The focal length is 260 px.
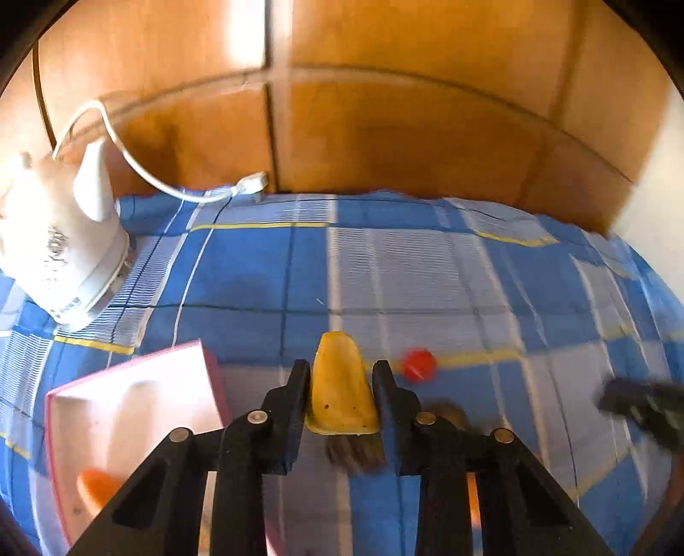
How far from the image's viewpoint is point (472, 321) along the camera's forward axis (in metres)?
0.217

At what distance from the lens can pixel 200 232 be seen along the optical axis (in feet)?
0.856

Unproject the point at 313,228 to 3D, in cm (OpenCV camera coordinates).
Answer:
(-2.8, -7.4, 27.1)

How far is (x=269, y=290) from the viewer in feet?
0.726

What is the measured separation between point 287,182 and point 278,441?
1.063 ft

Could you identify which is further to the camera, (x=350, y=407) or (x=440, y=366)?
(x=440, y=366)

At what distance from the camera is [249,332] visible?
19.7 cm

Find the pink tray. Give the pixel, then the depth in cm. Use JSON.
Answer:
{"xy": [128, 385], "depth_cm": 15.0}

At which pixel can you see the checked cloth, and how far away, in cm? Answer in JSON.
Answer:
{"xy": [428, 274], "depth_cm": 24.5}

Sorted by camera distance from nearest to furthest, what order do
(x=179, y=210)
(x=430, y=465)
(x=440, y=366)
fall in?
(x=430, y=465), (x=440, y=366), (x=179, y=210)

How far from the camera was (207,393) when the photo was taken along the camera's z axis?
6.32 inches

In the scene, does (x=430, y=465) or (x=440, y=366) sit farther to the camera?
(x=440, y=366)

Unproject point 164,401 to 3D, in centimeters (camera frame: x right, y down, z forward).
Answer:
(-13.0, 7.7, 15.2)

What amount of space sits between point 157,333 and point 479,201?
43.3 cm

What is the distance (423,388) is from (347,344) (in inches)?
4.08

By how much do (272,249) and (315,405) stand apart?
18.9 cm

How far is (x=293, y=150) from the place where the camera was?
28.4 cm

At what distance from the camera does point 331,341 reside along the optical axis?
0.365 feet

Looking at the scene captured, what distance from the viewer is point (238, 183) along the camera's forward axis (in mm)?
282
